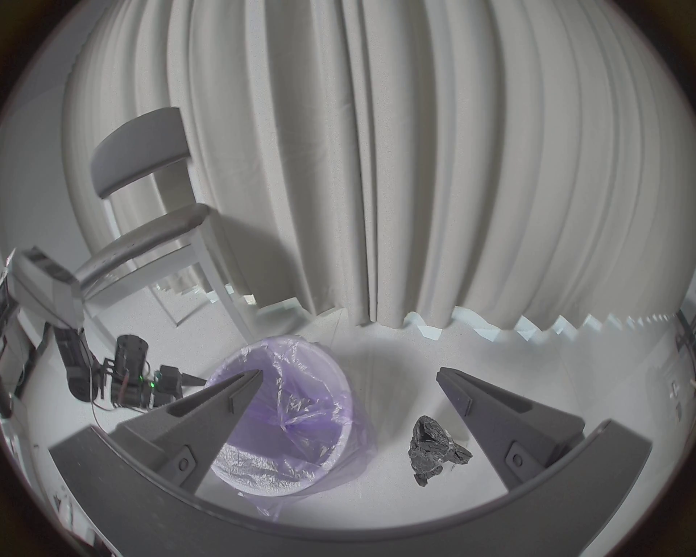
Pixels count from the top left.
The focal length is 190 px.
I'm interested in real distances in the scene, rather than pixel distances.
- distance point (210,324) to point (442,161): 927 millimetres
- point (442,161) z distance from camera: 323 millimetres
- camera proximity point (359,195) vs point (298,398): Point (298,398)
